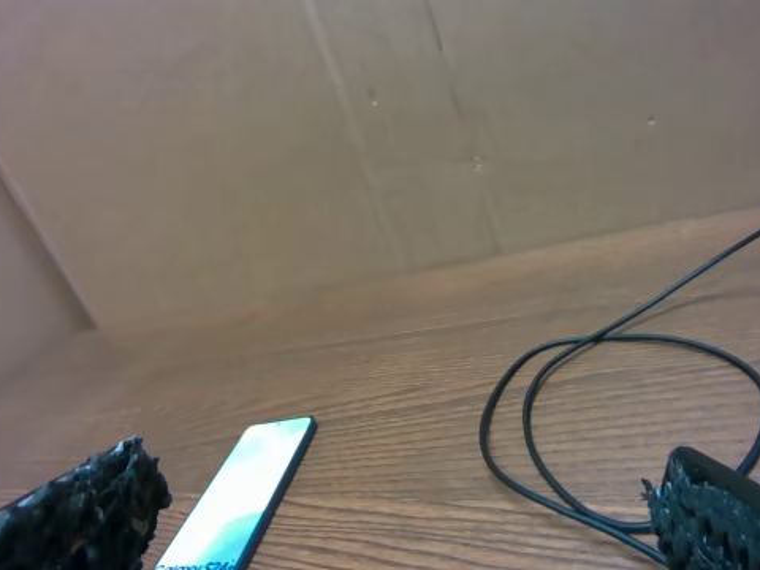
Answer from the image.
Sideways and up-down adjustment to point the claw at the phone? Move 5.7 inches to the left and 10.1 inches down.
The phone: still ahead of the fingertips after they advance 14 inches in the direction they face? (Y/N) N
